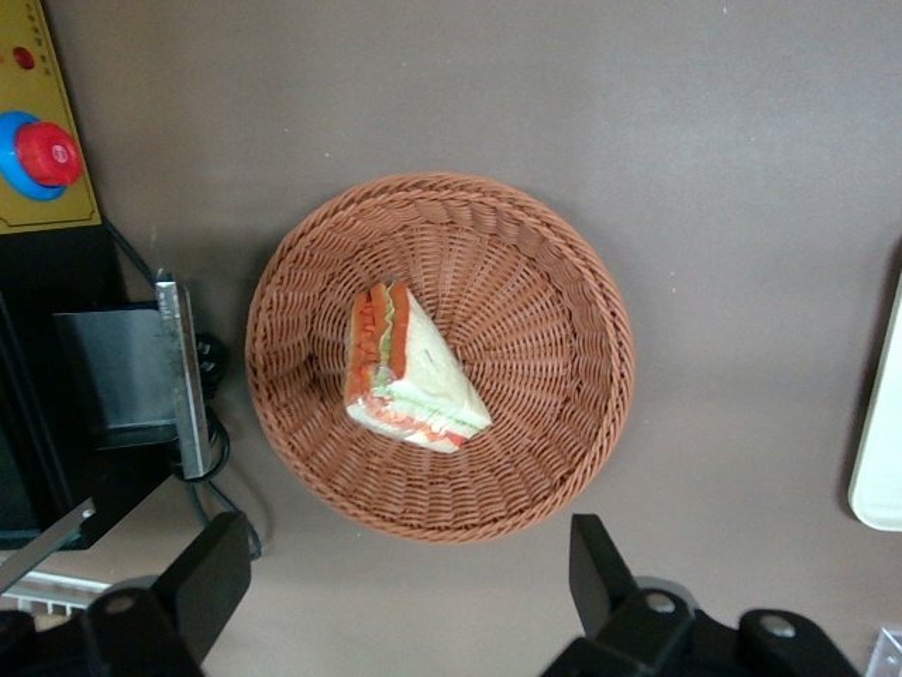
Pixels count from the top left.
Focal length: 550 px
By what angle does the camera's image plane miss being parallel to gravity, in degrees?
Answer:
73°
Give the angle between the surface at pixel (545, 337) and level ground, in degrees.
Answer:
7°
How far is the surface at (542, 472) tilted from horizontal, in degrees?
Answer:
57°
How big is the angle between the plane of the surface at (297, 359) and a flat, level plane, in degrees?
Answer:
63°
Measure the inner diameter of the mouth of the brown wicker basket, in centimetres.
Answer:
27.3 centimetres
